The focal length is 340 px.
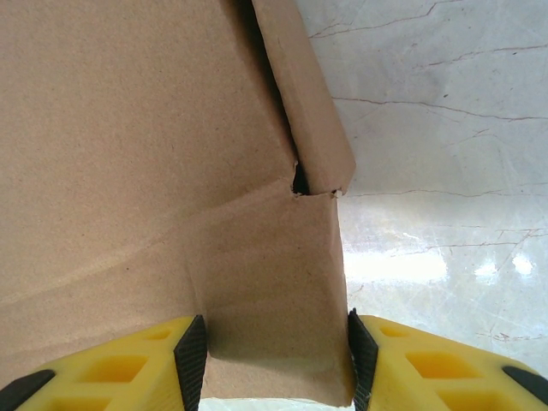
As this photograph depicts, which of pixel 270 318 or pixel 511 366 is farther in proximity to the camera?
pixel 270 318

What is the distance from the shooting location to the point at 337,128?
117 millimetres

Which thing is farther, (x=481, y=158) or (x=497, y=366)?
(x=481, y=158)

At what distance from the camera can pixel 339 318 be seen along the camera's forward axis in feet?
0.283

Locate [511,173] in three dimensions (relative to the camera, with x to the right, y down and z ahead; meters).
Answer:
(0.080, -0.011, 0.111)

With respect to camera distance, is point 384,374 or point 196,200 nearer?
point 384,374

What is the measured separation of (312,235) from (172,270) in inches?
2.37

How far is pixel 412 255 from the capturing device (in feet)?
0.427

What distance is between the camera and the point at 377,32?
0.362ft

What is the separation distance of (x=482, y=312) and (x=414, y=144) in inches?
2.79

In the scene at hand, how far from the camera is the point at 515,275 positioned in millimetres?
120

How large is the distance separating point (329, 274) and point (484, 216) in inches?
2.72

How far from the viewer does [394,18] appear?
0.353 feet

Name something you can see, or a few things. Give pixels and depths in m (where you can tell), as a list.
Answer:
- folded wall [308,111]
- box [265,291]: 0.093 m

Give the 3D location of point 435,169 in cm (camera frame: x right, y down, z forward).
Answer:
(5.8, -1.3, 11.8)

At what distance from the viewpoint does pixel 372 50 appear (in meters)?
0.113

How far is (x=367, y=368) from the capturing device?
0.073 metres

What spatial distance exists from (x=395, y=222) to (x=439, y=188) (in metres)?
0.020
